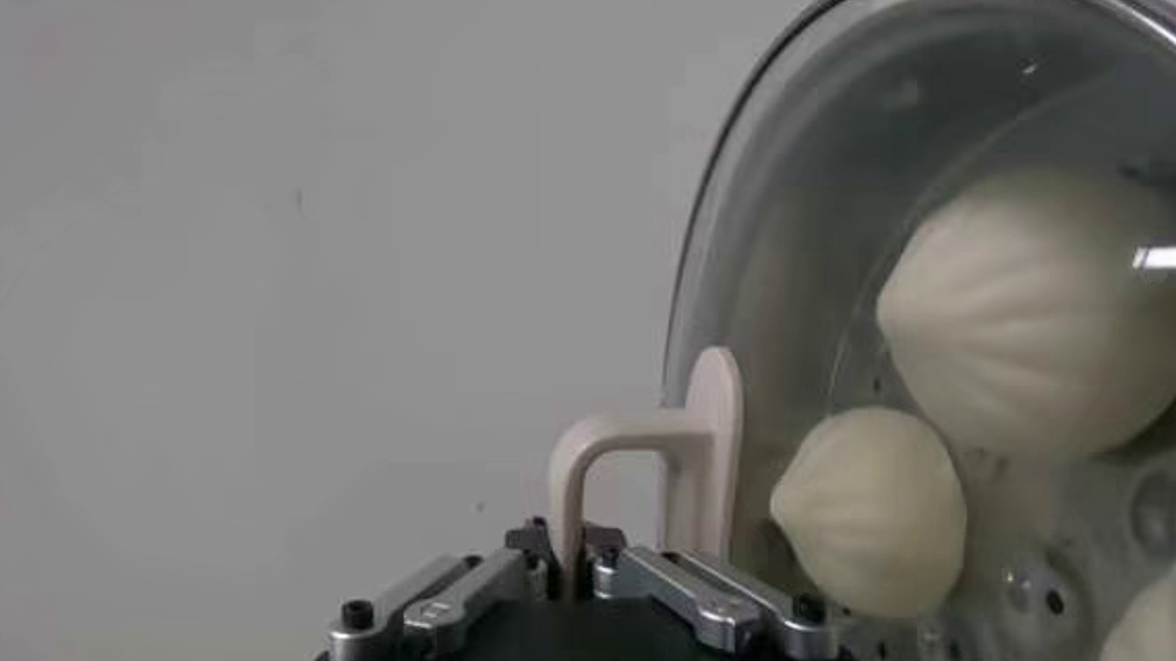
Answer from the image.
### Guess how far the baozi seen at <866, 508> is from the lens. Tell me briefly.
From the lens, the baozi seen at <866, 508> is about 0.232 metres away.

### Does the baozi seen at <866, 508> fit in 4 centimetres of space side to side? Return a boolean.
false

